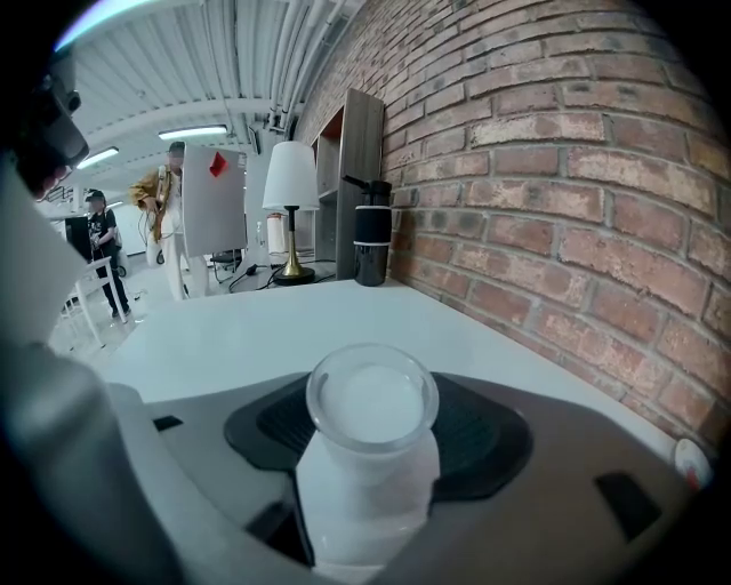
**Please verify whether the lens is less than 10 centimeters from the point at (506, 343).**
No.

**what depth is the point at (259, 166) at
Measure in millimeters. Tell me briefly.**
The point at (259, 166) is at a depth of 2911 millimeters.

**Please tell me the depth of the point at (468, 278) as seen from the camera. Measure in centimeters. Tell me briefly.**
The point at (468, 278) is at a depth of 30.3 centimeters.

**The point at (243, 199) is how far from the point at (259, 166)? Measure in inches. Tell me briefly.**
distance from the point at (259, 166) to the point at (243, 199) is roughly 114.3 inches

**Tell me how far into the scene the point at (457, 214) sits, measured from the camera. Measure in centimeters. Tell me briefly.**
From the lens, the point at (457, 214) is about 30.2 centimeters away.

